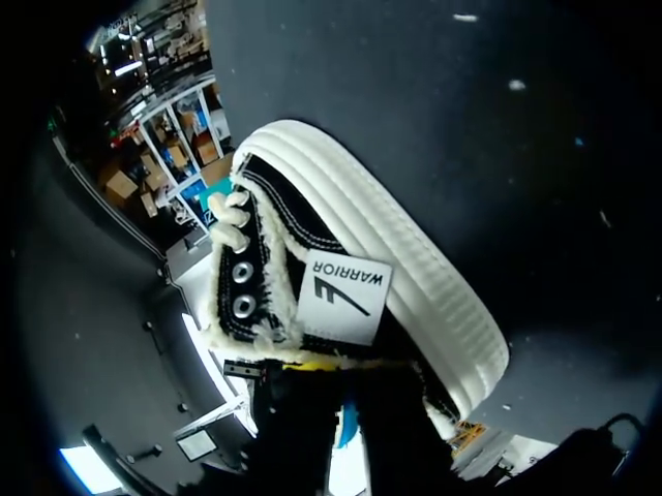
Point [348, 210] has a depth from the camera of 96 mm.
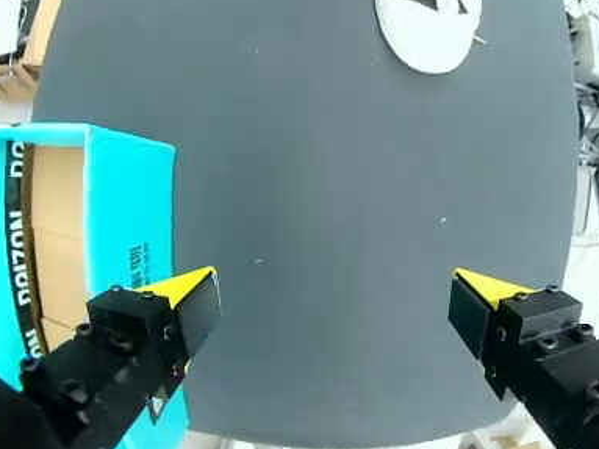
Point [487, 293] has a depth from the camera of 86 mm.
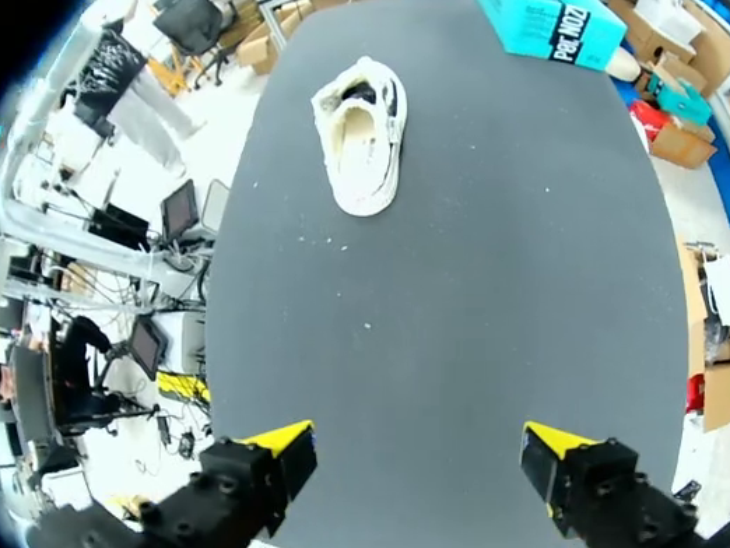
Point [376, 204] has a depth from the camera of 347 mm.
